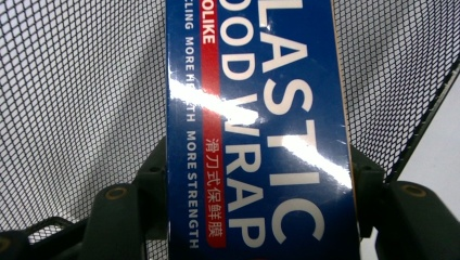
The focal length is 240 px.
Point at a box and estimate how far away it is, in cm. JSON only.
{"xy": [255, 125], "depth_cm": 6.2}
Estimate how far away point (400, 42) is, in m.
0.159
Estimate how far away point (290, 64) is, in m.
0.064
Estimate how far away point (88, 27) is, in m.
0.183
